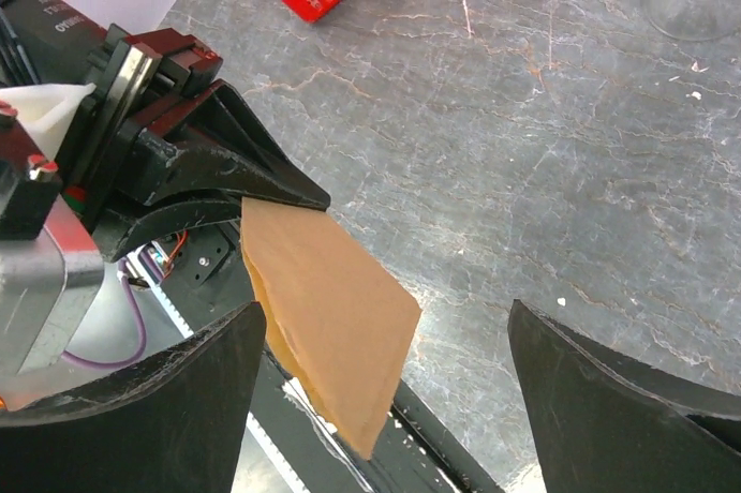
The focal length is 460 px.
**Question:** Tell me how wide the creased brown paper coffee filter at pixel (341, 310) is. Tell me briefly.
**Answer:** 0.091m, roughly.

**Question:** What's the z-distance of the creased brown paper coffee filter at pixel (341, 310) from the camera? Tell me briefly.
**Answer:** Roughly 0.194m from the viewpoint.

